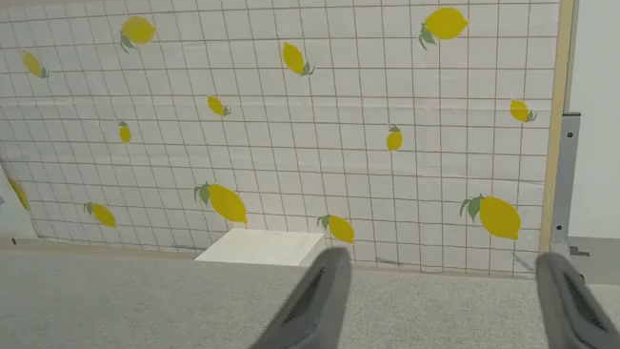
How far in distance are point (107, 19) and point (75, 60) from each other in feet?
0.421

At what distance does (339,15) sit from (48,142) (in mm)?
777

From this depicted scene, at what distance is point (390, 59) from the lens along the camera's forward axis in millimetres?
861

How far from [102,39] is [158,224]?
1.368 feet

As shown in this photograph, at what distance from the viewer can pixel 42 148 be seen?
1268 millimetres

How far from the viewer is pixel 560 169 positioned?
3.126 ft

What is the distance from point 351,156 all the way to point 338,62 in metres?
0.181

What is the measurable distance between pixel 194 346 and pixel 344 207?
65.2 cm

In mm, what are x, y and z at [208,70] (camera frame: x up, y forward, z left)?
(201, 1017, 190)

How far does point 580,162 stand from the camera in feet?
3.070

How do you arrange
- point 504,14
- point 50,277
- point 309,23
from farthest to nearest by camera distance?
point 309,23 > point 504,14 > point 50,277

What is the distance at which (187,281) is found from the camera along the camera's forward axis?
1.602 feet

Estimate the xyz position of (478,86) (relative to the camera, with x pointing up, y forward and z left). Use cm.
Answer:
(15.8, 80.8, -29.6)

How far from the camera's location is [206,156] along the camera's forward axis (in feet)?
3.593

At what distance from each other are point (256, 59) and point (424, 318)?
2.341 ft

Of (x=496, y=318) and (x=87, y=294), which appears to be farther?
(x=87, y=294)

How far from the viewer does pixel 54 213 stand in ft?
4.408

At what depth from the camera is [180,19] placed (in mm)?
1000

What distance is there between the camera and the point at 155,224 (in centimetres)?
122.8

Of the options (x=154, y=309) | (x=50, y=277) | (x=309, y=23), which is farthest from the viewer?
(x=309, y=23)

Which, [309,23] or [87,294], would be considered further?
[309,23]

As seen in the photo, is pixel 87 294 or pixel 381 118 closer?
pixel 87 294

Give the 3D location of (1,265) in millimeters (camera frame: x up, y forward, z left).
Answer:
(-102, 589, 330)
